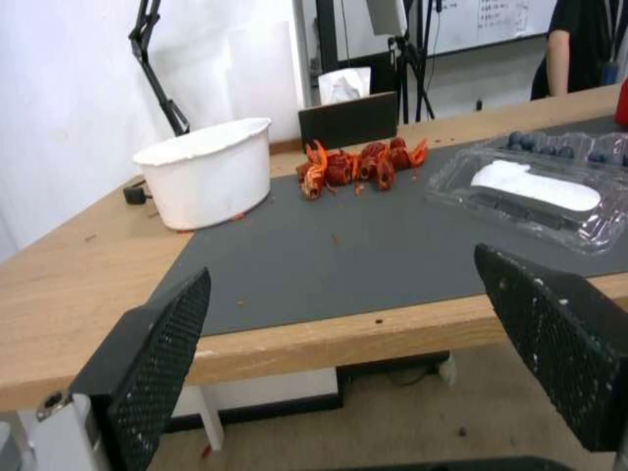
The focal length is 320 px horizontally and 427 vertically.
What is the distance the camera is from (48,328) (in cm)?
33.8

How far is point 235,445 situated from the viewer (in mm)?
1133

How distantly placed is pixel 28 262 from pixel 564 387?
0.657 meters

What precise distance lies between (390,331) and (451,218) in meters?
0.177

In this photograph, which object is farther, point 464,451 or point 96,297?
point 464,451

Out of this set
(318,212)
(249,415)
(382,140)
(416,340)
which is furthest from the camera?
(249,415)

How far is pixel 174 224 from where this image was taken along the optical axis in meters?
0.491

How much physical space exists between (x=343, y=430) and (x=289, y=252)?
34.78 inches

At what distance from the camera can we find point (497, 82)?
9.176 ft

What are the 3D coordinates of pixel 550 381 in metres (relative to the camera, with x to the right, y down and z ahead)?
(0.060, 0.027, 0.081)

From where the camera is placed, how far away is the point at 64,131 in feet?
2.723

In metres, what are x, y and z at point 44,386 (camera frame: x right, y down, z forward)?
(-0.237, 0.096, 0.276)

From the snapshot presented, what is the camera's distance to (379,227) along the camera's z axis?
0.389 metres

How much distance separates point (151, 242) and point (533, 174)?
1.694ft

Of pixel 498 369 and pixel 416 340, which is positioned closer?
pixel 416 340

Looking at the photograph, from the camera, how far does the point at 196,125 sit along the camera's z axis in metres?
0.843

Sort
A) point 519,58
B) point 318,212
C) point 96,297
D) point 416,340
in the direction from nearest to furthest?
point 416,340
point 96,297
point 318,212
point 519,58

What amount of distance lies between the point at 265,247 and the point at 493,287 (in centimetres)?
31.7

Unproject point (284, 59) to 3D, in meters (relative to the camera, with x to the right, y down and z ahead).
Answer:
(-0.071, -0.328, 0.772)

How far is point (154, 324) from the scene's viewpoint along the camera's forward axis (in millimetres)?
86

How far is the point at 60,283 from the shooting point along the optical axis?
0.419 metres

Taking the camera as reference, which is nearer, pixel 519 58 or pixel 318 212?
pixel 318 212

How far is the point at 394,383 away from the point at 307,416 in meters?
0.341
